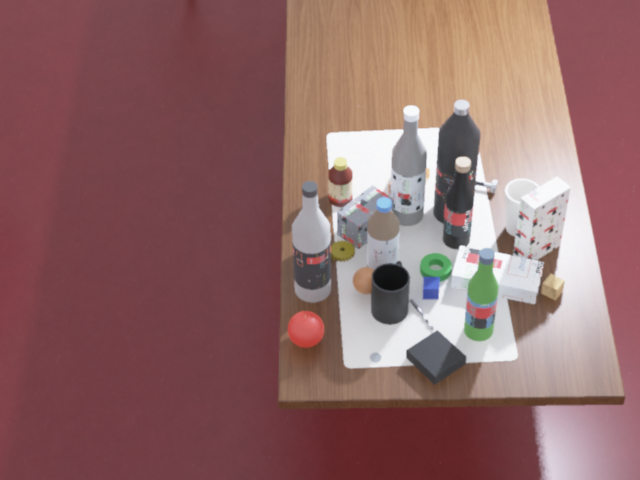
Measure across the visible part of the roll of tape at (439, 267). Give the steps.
Physical size ≈ 6.3 cm
Opposite edges: (421, 262), (450, 270)
Size in the image = √((450 − 421)² + (270 − 262)²) = 30 px
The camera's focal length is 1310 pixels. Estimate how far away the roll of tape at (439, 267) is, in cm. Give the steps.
Distance from the camera = focal length × physical size ÷ size in the image = 1310 × 6.3 ÷ 30 = 275.1 cm
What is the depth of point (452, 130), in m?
2.686
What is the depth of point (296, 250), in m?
2.627
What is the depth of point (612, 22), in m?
4.321
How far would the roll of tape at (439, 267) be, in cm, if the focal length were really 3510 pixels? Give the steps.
Distance from the camera = focal length × physical size ÷ size in the image = 3510 × 6.3 ÷ 30 = 737.1 cm
